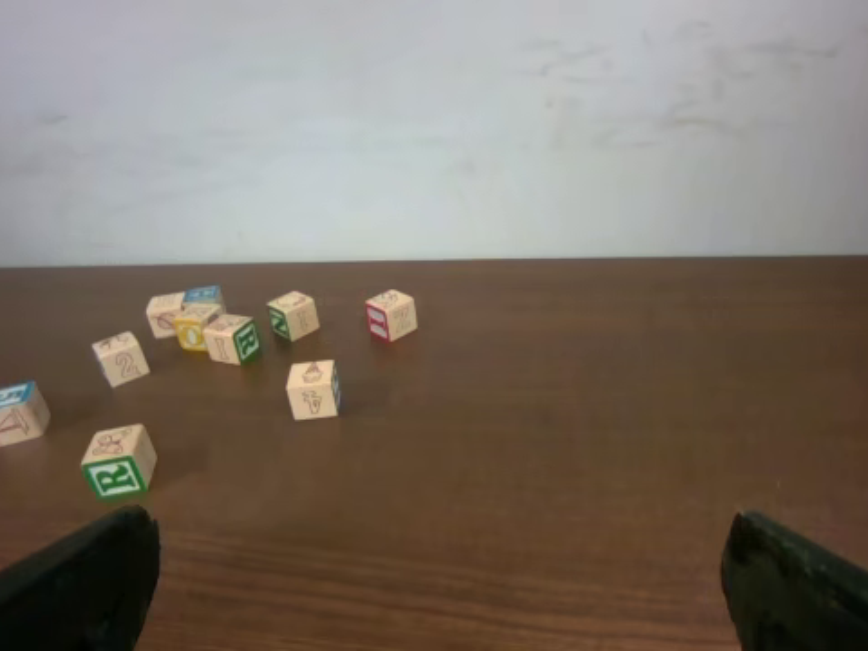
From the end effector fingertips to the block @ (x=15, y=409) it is 42.7 cm.
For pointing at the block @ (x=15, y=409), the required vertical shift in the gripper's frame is down.
